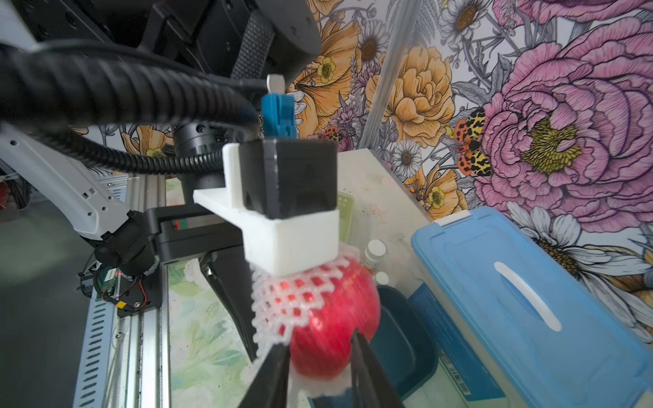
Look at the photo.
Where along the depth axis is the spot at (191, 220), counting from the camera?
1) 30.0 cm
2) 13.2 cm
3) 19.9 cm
2)
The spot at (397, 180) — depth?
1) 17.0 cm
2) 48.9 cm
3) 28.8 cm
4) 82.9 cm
4)
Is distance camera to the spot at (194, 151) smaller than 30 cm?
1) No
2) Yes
2)
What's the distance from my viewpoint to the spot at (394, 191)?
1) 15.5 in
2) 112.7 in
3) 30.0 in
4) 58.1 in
3)
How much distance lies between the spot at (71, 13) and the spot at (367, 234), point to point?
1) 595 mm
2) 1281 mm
1)
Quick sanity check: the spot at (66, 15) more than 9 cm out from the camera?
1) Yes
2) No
1)
